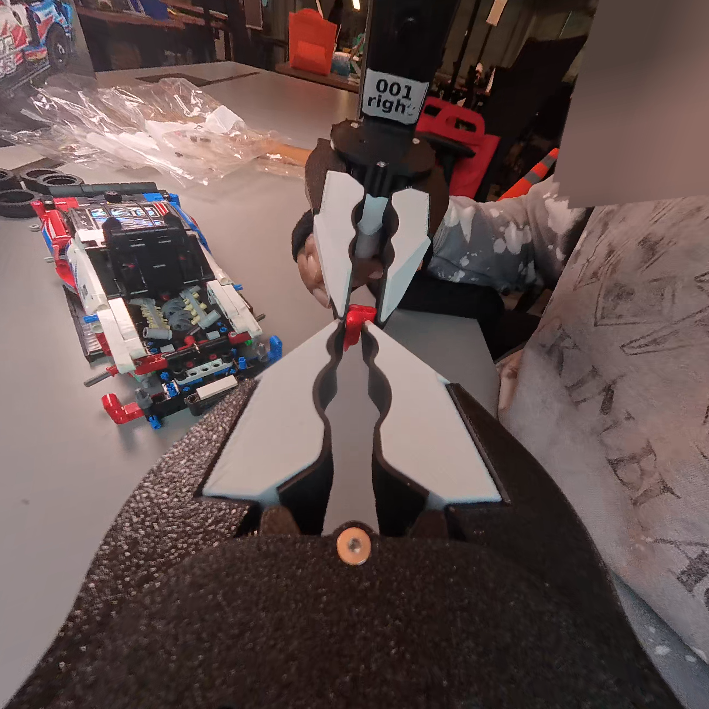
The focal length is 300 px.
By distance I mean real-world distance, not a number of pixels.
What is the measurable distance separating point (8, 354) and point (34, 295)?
6.9 centimetres

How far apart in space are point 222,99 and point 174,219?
0.873 m

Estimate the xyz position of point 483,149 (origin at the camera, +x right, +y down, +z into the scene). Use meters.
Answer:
(0.437, -0.694, 1.008)

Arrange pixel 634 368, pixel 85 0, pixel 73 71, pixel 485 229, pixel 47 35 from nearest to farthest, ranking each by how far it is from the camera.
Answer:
pixel 634 368
pixel 485 229
pixel 47 35
pixel 73 71
pixel 85 0

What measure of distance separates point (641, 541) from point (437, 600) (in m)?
0.180

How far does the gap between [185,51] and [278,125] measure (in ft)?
12.290

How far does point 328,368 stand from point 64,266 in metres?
0.287

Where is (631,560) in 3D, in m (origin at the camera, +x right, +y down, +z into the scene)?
(0.143, 0.107, 0.154)

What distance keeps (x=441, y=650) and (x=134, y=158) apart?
0.598 metres

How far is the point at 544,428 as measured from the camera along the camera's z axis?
21.5 centimetres

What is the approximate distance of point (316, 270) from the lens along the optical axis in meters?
0.195

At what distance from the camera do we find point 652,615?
0.527 feet

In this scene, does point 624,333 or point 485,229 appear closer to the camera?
point 624,333

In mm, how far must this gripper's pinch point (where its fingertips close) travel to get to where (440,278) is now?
241

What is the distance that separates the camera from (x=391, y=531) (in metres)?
0.181

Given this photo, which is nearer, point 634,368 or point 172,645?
point 172,645

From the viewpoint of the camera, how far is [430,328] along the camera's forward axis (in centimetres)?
32.7

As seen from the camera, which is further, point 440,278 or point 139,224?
point 440,278

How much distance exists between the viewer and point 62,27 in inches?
17.41

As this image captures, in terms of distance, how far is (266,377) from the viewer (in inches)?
3.85

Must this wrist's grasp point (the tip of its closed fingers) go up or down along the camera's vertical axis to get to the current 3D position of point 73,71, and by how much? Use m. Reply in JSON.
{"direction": "up", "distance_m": 0.433}

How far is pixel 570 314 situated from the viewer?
0.234 meters

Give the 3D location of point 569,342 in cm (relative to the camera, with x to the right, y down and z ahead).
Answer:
(16.6, -0.9, 22.9)

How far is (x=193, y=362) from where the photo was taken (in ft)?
0.689

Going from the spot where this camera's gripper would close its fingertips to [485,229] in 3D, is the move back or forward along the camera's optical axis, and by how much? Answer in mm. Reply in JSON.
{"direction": "forward", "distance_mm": 170}

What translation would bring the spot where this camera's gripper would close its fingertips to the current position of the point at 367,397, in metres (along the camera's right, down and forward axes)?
(0.011, 0.050, 0.095)

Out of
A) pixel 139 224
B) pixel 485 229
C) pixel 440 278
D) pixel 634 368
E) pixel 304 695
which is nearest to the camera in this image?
pixel 304 695
